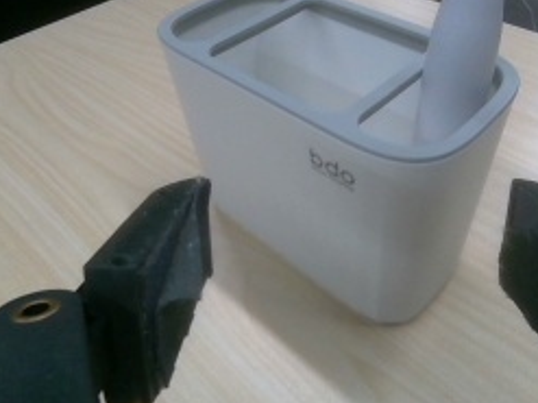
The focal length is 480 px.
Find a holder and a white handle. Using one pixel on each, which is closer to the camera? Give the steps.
Holder: pixel (332, 186), depth ~ 17.3 cm
White handle: pixel (467, 18), depth ~ 14.6 cm
Depths: 14.6 < 17.3
Closer: white handle
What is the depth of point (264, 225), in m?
0.243
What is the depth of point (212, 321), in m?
0.232
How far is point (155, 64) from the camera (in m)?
0.402
